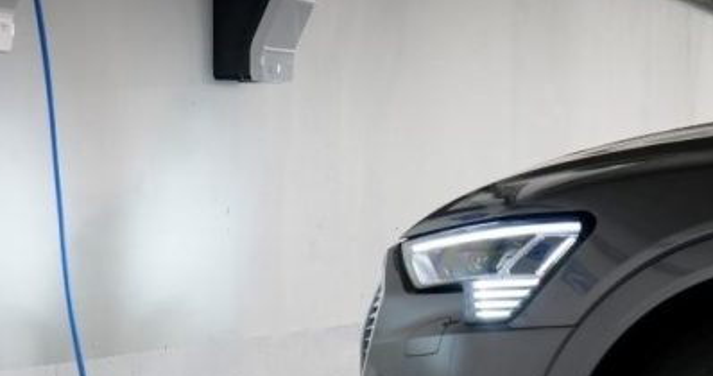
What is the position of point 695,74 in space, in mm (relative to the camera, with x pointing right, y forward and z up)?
(2248, 12897, 753)

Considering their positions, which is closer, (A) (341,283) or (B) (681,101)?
(A) (341,283)

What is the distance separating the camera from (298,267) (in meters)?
6.86

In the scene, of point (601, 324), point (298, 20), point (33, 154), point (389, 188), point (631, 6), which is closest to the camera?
point (601, 324)

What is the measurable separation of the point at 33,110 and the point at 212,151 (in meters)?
1.09

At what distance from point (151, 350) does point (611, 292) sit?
267cm

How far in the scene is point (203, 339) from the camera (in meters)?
6.17

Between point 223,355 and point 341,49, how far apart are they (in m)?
1.38

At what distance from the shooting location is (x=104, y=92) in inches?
220

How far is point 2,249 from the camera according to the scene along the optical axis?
509 cm

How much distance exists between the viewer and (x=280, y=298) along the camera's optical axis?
6728 millimetres

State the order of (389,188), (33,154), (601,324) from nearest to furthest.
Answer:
(601,324) → (33,154) → (389,188)

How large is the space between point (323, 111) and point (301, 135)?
8.1 inches

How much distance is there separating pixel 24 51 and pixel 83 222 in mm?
565

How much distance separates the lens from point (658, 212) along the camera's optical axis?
3426 mm

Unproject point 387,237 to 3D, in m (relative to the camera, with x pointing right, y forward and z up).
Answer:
(0.12, 7.62, -0.19)

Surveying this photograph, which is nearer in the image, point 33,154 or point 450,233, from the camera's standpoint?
point 450,233

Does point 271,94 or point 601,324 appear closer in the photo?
point 601,324

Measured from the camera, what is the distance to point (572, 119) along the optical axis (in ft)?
33.0

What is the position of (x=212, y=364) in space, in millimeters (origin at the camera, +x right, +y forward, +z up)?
(-453, 6225, -556)

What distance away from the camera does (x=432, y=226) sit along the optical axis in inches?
146

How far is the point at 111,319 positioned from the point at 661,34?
6.98m

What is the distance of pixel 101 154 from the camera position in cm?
557
